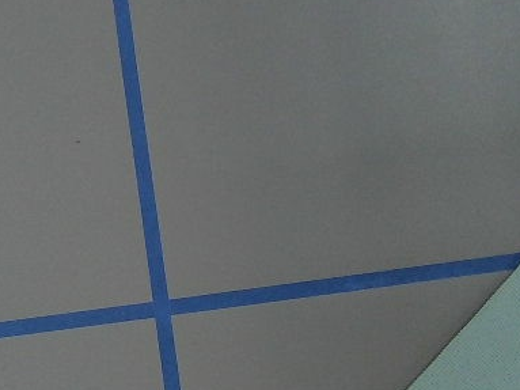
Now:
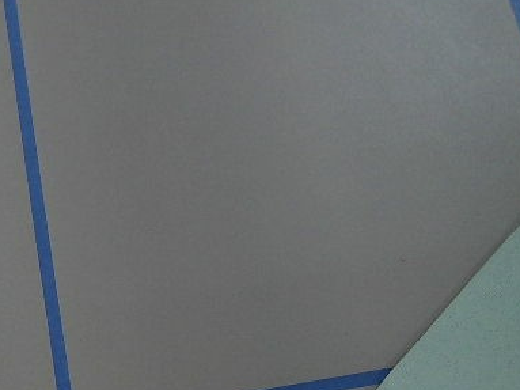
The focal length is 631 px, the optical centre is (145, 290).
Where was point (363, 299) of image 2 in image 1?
[501, 173]
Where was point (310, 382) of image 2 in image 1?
[435, 264]
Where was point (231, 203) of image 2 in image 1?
[352, 58]
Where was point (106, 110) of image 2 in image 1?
out of view
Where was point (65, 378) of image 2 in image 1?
[158, 251]
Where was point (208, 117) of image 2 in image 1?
out of view
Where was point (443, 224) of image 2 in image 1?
out of view
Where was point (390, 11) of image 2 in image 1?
out of view
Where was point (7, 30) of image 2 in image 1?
out of view
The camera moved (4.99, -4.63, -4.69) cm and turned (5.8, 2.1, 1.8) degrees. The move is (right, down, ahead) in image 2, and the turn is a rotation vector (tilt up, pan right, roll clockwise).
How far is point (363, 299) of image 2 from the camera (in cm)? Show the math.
Same point in image 1: (501, 173)
Lens distortion: small
Corrected for the turn = (501, 173) rotated by (-5.8, -2.1, -1.8) degrees = (464, 229)
Shift in x = 464 - 363 = 101 px
Pixels from centre = 464 - 145 = 319 px
Depth = (focal length · move right - pixels from centre · move ahead) / shift = (631 · 4.99 - 319 · (-4.69)) / 101 = (3148.69 - (-1496.11)) / 101 = 4644.8 / 101 = 46.0 cm
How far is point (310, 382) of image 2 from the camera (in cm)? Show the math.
Same point in image 1: (435, 264)
Lens distortion: small
Corrected for the turn = (435, 264) rotated by (-5.8, -2.1, -1.8) degrees = (408, 319)
Shift in x = 408 - 310 = 98 px
Pixels from centre = 408 - 145 = 263 px
Depth = (focal length · move right - pixels from centre · move ahead) / shift = (631 · 4.99 - 263 · (-4.69)) / 98 = (3148.69 - (-1233.47)) / 98 = 4382.16 / 98 = 44.7 cm
